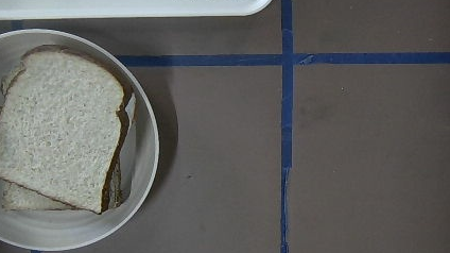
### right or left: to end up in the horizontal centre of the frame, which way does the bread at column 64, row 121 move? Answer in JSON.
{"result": "right"}

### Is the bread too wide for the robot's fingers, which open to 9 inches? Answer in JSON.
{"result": false}

